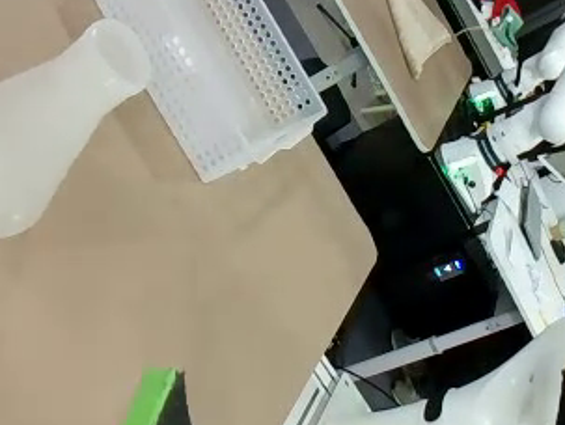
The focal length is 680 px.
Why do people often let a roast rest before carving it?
Resting helps the meat hold on to its juices when it is cut.

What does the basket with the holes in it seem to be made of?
It seems to be made of white plastic.

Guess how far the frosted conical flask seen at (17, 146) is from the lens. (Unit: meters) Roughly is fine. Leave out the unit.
0.39

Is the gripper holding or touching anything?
Nothing that can be seen

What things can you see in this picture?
A white vase-like container, a perforated basket, brown-topped tables, white robot arms and a green-tipped gripper finger

